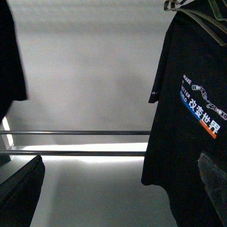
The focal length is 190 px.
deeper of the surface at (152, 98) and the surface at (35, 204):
The surface at (152, 98)
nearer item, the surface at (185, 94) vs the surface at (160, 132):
The surface at (185, 94)
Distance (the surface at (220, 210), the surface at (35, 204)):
3.4 in
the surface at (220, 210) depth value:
3.4 in
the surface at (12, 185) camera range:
2.8 in
